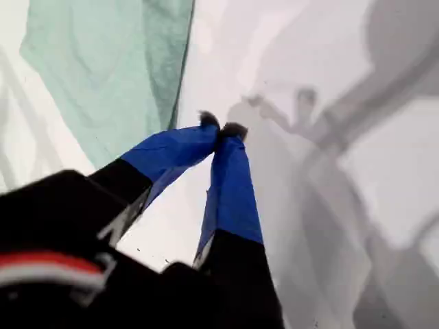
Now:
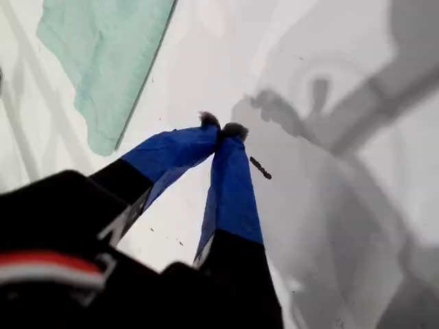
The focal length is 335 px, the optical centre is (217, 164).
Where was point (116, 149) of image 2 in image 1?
hidden
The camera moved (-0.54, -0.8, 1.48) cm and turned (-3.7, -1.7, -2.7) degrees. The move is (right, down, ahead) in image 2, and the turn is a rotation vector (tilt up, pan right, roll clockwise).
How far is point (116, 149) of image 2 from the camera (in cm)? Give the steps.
In image 1: hidden, so can't triangulate
Depth: about 31.3 cm
